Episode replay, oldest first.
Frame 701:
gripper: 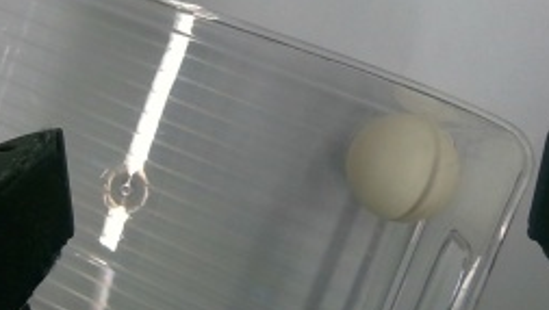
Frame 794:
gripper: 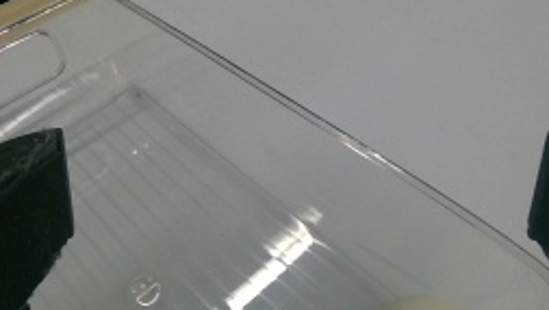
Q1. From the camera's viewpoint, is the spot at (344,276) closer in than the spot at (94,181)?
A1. yes

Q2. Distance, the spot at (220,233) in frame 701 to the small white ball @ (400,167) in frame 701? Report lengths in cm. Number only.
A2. 9.4

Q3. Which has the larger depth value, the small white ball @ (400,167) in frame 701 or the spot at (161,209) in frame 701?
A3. spot at (161,209) in frame 701

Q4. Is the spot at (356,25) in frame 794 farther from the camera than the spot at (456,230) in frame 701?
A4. yes

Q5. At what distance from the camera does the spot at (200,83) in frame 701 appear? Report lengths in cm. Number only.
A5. 21.6

